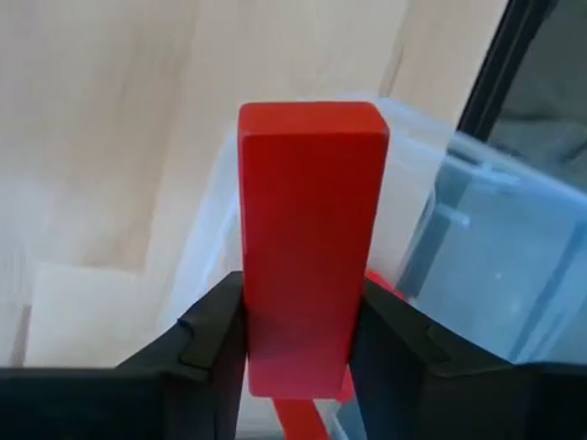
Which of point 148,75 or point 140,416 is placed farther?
point 148,75

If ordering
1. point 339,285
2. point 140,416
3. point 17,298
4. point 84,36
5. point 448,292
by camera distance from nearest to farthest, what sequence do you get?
point 140,416
point 339,285
point 84,36
point 17,298
point 448,292

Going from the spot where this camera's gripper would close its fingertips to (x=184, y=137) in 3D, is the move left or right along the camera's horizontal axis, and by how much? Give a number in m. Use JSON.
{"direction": "left", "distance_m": 0.047}

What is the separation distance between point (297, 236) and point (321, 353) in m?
0.035

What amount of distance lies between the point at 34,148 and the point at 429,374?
0.157 meters

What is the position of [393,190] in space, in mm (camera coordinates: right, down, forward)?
(51, -15, 210)

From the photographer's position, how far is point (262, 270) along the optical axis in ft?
0.266

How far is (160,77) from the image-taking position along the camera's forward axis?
0.504ft

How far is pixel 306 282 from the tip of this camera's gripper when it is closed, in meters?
0.027

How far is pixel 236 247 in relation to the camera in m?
0.191

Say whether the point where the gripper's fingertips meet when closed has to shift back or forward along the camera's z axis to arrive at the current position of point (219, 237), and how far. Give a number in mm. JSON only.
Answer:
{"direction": "forward", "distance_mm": 77}

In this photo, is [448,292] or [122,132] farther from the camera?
[448,292]

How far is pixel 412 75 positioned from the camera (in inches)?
7.55

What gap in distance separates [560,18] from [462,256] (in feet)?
0.518

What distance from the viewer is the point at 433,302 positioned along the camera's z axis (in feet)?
0.711

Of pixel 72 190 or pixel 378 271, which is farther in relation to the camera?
pixel 378 271

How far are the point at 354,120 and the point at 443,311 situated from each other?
166 millimetres

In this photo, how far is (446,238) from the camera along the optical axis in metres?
0.226

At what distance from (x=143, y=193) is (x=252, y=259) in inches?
4.18

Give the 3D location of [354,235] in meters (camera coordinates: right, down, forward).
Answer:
(0.011, 0.003, 0.078)

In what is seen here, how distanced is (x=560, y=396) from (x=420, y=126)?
177mm

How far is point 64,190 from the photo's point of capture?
0.510 ft

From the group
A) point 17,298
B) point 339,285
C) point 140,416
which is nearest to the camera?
point 140,416

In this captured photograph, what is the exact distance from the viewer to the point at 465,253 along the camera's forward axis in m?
0.211

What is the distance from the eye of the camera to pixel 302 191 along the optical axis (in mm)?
72

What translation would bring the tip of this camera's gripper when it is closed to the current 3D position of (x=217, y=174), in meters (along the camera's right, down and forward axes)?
(-0.035, -0.041, 0.066)

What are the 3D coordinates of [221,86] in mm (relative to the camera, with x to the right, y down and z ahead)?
(-30, -56, 163)
